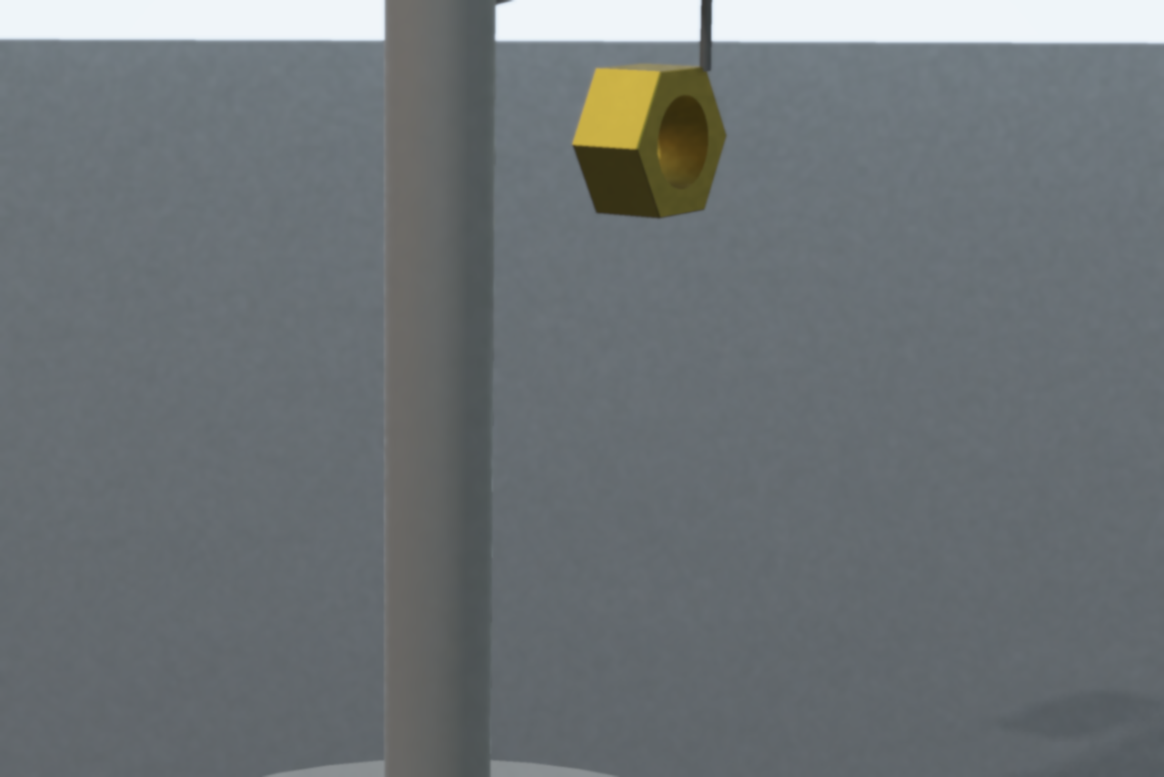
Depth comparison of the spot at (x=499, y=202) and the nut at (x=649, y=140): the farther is the spot at (x=499, y=202).
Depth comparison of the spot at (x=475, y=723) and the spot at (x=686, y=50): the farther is the spot at (x=686, y=50).
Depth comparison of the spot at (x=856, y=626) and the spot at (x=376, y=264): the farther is the spot at (x=376, y=264).
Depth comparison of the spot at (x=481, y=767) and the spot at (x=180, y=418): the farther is the spot at (x=180, y=418).
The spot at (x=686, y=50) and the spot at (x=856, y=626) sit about 373.8 cm from each other.
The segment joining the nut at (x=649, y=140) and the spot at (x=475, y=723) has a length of 13.4 cm.
